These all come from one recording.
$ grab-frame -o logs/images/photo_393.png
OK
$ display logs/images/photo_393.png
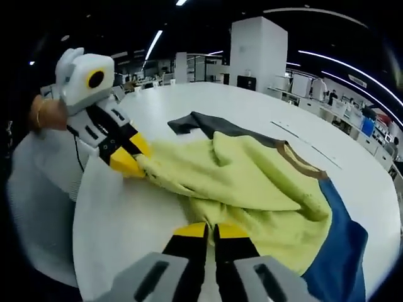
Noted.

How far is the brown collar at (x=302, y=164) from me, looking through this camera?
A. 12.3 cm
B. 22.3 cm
B

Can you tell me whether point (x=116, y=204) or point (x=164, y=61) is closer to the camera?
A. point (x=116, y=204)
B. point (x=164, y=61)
A

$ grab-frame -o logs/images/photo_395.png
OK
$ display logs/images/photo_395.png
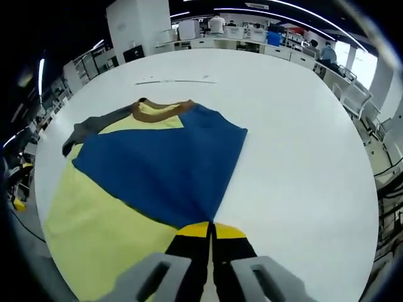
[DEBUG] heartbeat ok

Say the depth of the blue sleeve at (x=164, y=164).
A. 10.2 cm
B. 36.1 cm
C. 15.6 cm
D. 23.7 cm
C

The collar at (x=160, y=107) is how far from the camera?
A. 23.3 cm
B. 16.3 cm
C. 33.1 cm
A

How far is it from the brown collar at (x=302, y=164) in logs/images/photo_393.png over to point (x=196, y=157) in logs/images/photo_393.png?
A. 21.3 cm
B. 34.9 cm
A

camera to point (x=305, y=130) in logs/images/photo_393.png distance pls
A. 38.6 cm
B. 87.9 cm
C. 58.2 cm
A

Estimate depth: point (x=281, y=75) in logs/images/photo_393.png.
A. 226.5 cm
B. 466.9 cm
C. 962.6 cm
A

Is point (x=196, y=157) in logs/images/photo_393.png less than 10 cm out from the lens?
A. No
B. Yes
A

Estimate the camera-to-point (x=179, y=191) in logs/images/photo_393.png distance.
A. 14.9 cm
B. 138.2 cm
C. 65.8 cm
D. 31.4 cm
A

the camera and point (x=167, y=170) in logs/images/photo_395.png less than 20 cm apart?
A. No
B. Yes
B

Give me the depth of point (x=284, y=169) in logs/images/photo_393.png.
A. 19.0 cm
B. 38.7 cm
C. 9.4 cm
A

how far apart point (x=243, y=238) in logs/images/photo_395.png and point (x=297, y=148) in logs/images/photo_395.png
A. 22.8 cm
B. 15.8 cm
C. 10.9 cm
B

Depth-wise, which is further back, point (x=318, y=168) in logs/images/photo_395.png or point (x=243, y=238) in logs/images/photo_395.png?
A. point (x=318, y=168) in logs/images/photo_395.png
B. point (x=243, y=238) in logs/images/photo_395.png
A

